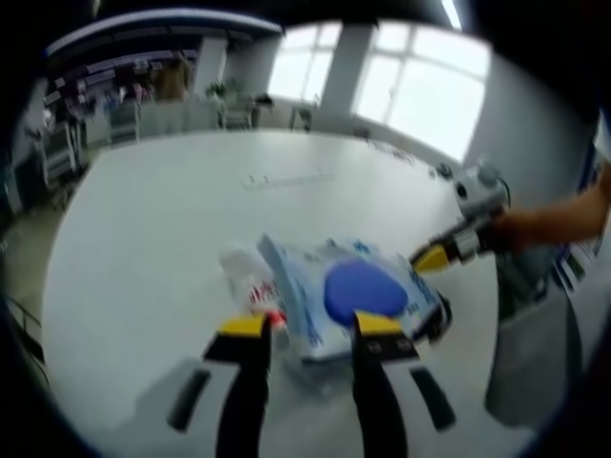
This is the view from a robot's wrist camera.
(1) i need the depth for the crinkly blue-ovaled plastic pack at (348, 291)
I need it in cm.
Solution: 17.4
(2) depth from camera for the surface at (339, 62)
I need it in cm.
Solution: 237.0
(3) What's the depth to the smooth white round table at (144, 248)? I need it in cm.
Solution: 20.9
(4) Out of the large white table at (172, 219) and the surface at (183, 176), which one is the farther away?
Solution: surface at (183, 176)
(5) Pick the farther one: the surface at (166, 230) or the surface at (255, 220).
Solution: surface at (255, 220)
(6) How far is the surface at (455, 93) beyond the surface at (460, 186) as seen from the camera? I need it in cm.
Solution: 127.9
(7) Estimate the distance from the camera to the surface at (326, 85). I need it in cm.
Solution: 269.8
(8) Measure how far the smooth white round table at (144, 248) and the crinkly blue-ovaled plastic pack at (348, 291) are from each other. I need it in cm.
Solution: 27.1
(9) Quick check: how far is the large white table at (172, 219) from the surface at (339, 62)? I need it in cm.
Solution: 340.0
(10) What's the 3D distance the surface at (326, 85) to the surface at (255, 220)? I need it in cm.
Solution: 332.8
